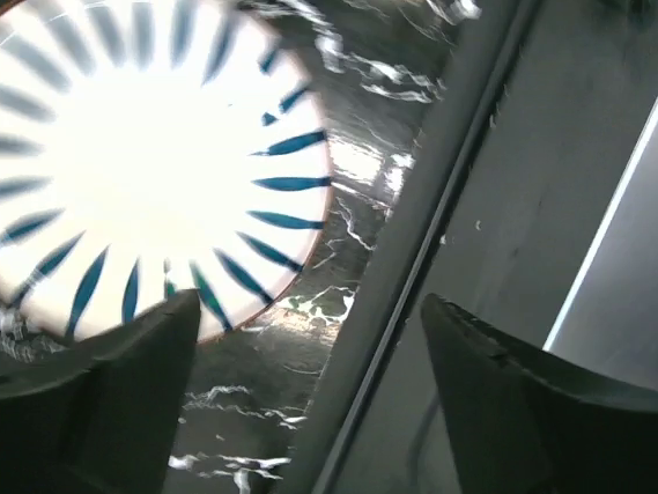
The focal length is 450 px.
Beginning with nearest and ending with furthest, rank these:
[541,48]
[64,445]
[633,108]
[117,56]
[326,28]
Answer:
1. [64,445]
2. [117,56]
3. [326,28]
4. [541,48]
5. [633,108]

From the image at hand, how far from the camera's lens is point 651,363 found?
15.49 inches

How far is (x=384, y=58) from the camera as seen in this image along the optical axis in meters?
0.28

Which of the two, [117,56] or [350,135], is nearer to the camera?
[117,56]

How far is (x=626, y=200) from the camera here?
34.8cm

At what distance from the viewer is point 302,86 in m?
0.27

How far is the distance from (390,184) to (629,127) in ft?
0.63

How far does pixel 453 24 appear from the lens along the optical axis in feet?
0.94

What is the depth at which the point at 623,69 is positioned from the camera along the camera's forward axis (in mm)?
322

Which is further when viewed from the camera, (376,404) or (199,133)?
(376,404)

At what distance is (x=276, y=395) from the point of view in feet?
1.01

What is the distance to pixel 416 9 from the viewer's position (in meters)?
0.28

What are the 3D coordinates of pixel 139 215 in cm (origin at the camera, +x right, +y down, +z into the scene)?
(-11.1, -1.8, 25.9)

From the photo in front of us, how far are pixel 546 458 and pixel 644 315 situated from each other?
38.2cm

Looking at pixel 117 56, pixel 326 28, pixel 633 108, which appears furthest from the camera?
pixel 633 108

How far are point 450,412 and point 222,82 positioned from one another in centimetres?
21.4

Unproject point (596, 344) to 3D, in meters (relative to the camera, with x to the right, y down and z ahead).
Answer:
(0.218, 0.079, 0.371)

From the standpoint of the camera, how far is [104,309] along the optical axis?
26.4cm

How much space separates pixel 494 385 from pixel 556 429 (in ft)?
0.08

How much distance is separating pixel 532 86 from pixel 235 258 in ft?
0.76

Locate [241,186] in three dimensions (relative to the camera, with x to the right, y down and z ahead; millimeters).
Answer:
(-53, -36, 271)

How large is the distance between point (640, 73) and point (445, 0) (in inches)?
6.31

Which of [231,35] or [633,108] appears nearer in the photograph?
[231,35]
